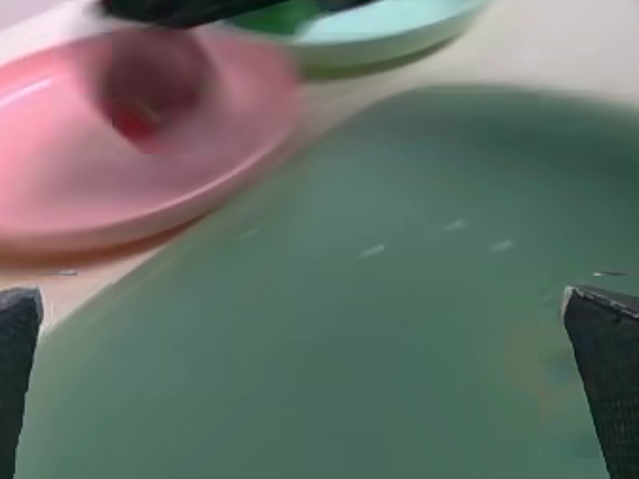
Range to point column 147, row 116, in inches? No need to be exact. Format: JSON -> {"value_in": 15}
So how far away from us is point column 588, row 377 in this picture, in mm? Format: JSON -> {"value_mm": 100}
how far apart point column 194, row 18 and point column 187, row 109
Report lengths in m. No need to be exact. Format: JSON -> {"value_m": 0.14}
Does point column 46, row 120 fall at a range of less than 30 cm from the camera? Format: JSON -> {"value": false}
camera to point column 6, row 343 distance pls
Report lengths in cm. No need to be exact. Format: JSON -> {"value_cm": 9}
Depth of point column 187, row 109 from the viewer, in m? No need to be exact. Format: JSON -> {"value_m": 0.39}
